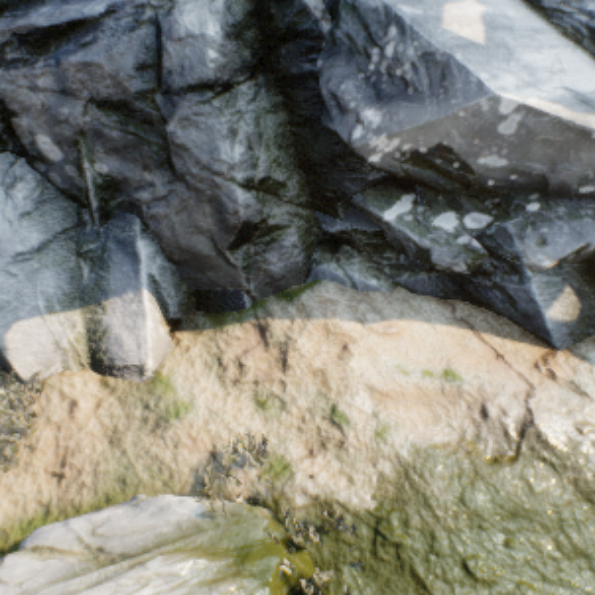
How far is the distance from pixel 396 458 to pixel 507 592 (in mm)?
1915

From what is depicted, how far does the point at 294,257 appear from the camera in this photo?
972 centimetres

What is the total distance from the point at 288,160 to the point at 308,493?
461 cm

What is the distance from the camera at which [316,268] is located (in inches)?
392

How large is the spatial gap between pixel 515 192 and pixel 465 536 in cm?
482

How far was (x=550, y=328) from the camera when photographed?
9.40m

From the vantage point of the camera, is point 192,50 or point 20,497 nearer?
point 192,50

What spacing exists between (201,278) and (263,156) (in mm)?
2149

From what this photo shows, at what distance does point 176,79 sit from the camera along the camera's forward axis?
7.93m

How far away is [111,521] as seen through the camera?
7772 millimetres

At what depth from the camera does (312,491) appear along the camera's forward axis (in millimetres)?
7882

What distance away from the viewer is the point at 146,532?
25.1 ft

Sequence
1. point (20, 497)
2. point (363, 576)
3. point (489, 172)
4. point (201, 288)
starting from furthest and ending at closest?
point (201, 288) → point (489, 172) → point (20, 497) → point (363, 576)

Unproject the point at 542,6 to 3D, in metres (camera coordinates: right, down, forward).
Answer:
(3.74, -4.43, 9.23)

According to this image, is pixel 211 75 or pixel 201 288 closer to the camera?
pixel 211 75

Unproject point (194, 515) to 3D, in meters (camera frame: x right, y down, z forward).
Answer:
(-1.22, 2.57, 7.71)

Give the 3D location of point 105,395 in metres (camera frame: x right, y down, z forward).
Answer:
(-2.67, 1.34, 9.02)

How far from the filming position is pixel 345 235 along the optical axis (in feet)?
32.8

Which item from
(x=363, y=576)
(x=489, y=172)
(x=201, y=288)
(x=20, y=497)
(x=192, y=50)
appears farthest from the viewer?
(x=201, y=288)

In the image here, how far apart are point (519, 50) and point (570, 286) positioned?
366cm

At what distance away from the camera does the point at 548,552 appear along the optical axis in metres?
7.47

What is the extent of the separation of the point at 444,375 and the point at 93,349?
16.5 ft

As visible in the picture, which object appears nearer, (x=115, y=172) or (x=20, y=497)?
(x=20, y=497)
